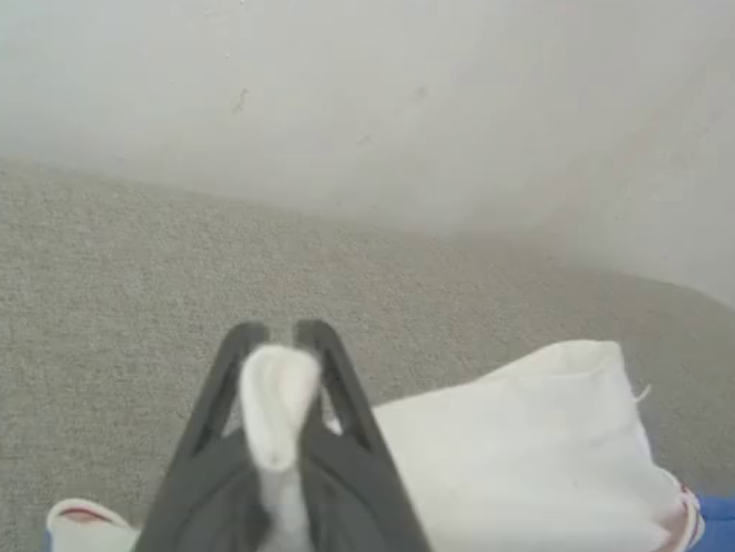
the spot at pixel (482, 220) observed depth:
66.1 centimetres
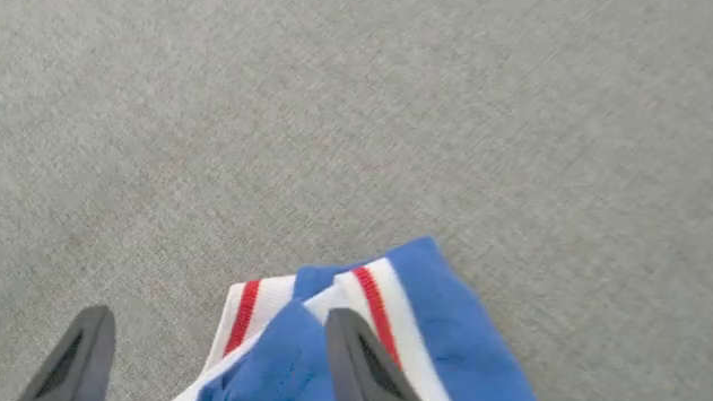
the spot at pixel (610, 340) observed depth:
18.6 centimetres
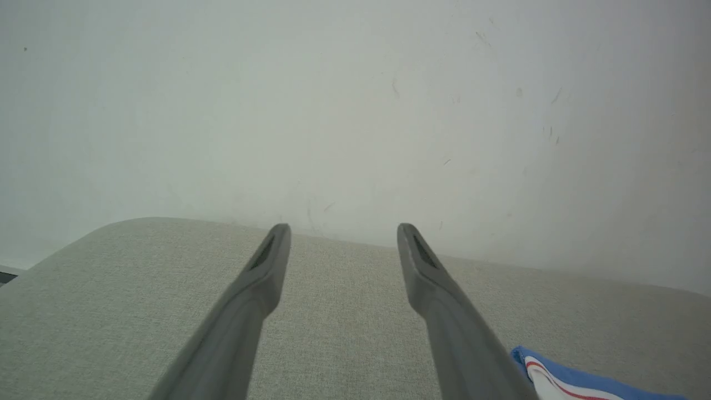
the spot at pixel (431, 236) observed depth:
55.7 centimetres
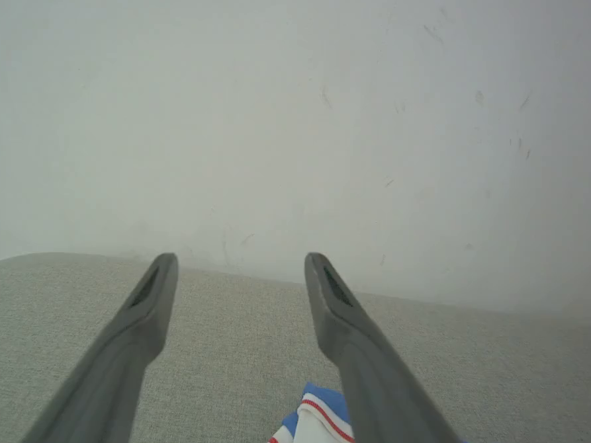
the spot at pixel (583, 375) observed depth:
34.7 centimetres
